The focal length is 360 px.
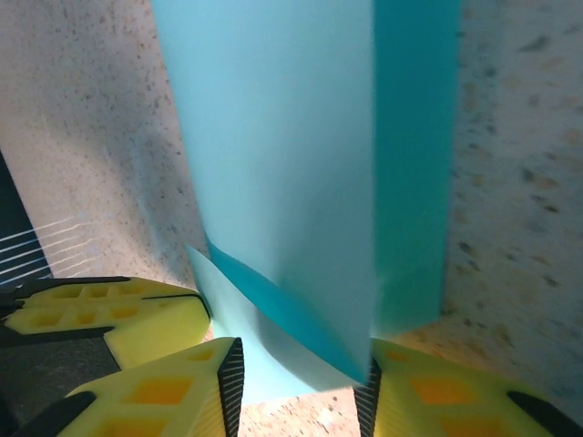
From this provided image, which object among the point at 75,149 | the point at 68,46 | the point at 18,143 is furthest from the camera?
the point at 18,143

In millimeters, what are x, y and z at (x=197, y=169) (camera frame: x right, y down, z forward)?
(-35, -19, 131)

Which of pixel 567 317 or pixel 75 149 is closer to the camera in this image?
pixel 567 317

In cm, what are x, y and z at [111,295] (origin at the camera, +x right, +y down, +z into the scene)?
(-7.1, 2.9, 13.8)

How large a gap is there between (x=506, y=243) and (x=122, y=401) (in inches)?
2.89

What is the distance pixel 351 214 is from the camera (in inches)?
2.93

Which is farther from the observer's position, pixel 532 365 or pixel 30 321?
pixel 30 321

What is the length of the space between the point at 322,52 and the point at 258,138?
0.030 metres

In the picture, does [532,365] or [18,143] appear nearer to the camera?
[532,365]

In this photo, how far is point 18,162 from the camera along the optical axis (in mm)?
447

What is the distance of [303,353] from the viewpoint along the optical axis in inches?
4.13

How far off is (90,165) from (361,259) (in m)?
0.216

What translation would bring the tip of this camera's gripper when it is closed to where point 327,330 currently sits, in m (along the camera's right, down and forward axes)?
(0.008, -0.006, 0.000)

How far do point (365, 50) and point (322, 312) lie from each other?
2.43 inches

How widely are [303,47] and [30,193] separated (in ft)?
1.756

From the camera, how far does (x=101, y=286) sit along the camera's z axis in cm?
14.5

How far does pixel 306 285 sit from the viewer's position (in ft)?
0.310

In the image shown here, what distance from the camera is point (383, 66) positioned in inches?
2.38

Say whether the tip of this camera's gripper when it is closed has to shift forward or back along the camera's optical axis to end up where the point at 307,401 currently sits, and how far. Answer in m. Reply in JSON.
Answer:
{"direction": "forward", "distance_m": 0.045}

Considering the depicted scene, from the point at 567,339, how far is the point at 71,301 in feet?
0.482

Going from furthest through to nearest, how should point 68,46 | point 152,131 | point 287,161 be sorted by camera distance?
point 68,46, point 152,131, point 287,161

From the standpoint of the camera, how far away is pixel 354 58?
0.205ft

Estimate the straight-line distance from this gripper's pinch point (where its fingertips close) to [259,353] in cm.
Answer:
4.1

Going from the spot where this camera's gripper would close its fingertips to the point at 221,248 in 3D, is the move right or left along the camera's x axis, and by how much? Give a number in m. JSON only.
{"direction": "left", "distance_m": 0.028}

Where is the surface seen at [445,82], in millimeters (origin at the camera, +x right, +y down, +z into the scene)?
(26, -24, 61)

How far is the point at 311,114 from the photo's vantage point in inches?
2.93

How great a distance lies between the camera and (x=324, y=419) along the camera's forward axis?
0.437 ft
